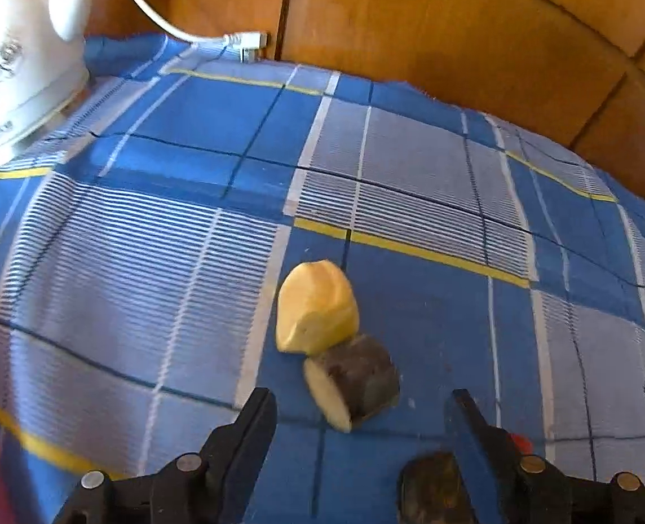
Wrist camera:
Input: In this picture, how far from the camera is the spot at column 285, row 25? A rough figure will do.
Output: Approx. 31cm
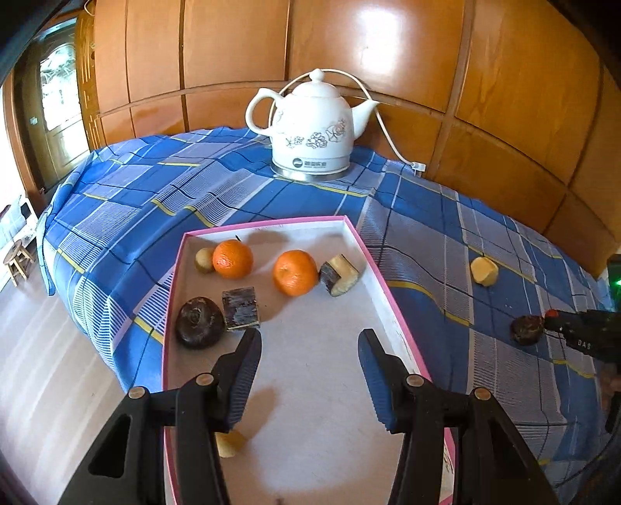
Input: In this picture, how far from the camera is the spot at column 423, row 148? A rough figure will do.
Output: Approx. 45cm
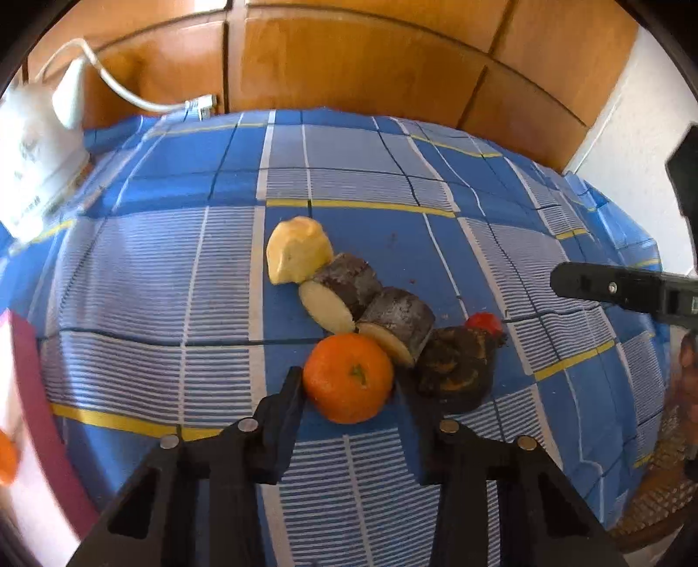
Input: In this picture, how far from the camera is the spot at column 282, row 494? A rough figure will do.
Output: Approx. 10cm
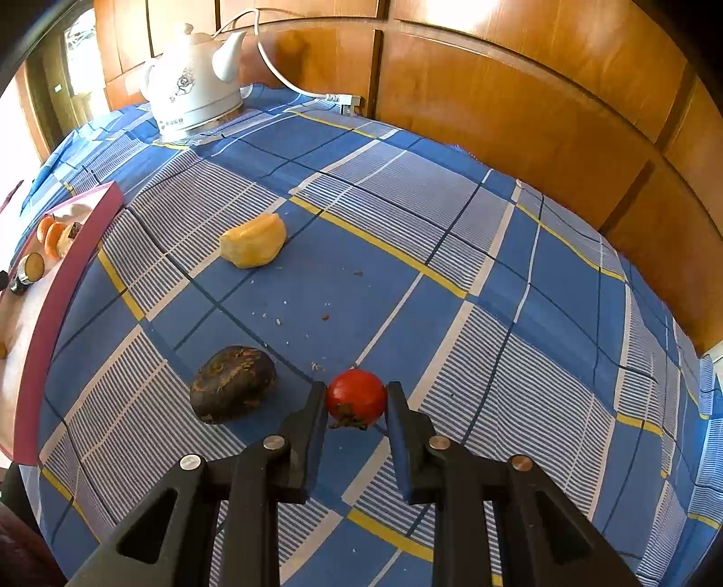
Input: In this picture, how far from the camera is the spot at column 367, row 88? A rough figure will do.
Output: Approx. 31cm
